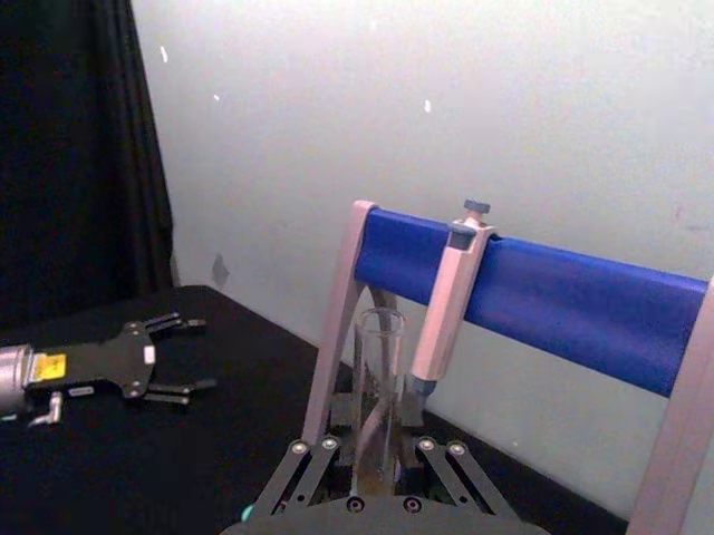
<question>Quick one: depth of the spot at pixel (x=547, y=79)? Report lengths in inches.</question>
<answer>That's 14.8 in.</answer>
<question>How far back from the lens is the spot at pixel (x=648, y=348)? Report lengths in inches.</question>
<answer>9.9 in.</answer>
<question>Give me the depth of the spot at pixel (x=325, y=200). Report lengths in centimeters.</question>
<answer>61.3 cm, roughly.</answer>
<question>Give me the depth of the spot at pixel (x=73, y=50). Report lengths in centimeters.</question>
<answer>Looks like 83.0 cm.</answer>
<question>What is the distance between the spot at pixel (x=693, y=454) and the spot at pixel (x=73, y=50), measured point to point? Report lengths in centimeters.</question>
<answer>Estimated: 106.6 cm.</answer>
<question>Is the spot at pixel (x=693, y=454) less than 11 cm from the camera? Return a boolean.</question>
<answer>false</answer>
